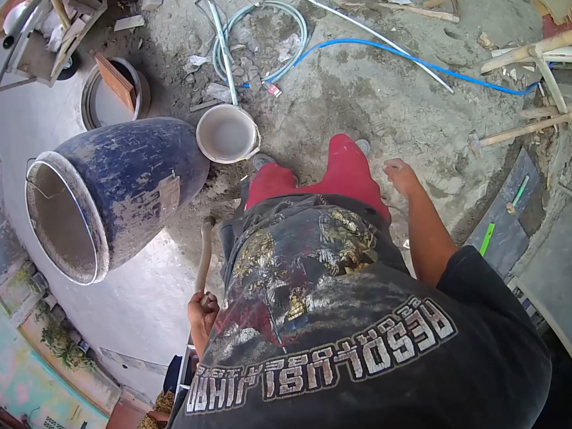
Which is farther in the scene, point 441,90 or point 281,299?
point 441,90

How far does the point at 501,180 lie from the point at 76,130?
3008 millimetres

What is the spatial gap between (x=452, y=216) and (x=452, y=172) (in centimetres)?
34.6

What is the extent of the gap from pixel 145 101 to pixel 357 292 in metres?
1.433

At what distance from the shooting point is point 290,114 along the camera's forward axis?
116.8 centimetres

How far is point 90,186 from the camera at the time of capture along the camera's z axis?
466 mm

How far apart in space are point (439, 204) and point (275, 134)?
102.2 centimetres

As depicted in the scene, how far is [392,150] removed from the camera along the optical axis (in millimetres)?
1174

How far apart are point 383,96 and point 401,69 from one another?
0.230 m

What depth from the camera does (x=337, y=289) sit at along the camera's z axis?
0.739 feet

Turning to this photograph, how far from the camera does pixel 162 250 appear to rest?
1689 millimetres

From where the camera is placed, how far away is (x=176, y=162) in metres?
0.835

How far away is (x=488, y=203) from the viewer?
47.29 inches

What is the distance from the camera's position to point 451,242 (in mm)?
374

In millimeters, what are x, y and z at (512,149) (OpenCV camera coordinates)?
(1539, -415, 1053)

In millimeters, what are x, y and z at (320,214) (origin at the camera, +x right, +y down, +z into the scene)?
(49, 0, 348)

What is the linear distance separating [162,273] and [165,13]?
6.027 feet

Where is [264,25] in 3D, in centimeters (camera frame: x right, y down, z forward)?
(-10.4, -91.9, 92.0)

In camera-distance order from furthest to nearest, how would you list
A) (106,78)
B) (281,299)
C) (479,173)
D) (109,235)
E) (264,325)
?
(479,173)
(106,78)
(109,235)
(281,299)
(264,325)

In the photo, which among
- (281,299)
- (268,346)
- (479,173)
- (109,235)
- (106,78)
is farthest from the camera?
(479,173)

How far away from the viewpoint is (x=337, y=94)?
106.9 centimetres

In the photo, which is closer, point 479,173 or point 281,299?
point 281,299

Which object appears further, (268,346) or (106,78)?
(106,78)
